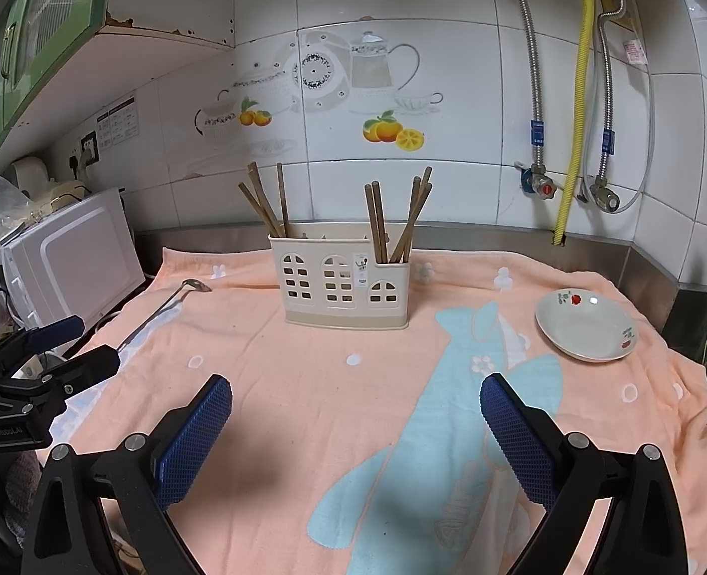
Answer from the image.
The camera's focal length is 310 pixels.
Operator: Can you see the shallow white saucer? (Y/N)
Robot: Y
Operator: Depth reading at pixel x=515, y=133? Answer in a sentence.
Robot: From the viewpoint of this photo, pixel x=515, y=133 is 0.410 metres away.
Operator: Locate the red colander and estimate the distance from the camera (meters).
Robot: No red colander in view, so I can't say.
Operator: Find the yellow hose and give the pixel.
Robot: x=578, y=115
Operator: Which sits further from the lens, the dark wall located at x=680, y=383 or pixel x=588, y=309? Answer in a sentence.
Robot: There isn't a dark wall in this view.
Operator: Where in the image can you see a white tiled wall?
Robot: x=455, y=100
